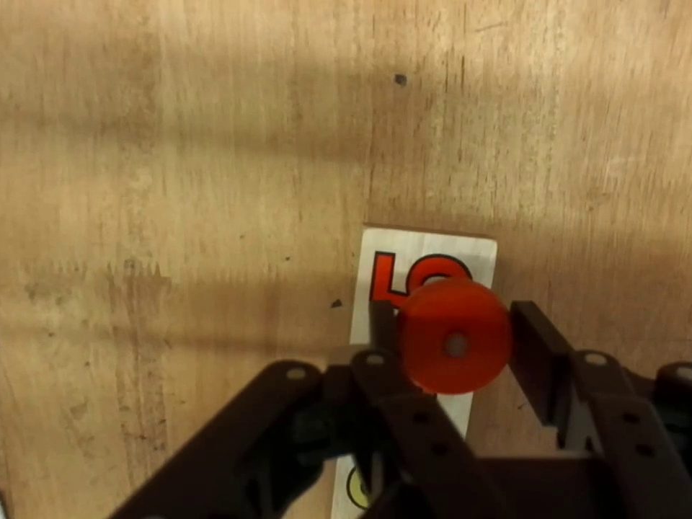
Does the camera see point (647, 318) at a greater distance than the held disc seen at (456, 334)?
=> yep
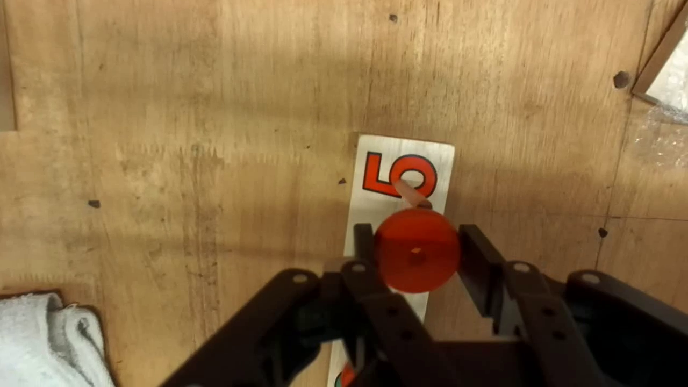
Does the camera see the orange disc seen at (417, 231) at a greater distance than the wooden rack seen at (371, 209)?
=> nope
